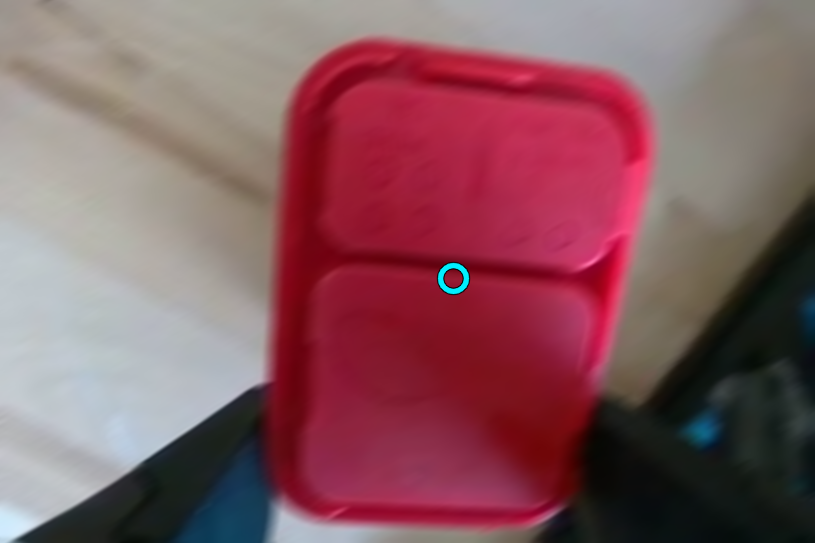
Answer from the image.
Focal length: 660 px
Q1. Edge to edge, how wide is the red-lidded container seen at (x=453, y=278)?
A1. Somewhere near 0.046 metres.

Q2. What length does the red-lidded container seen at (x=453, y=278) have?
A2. Around 0.065 metres, longest side.

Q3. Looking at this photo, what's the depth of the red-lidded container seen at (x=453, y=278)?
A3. 0.086 metres from the camera.

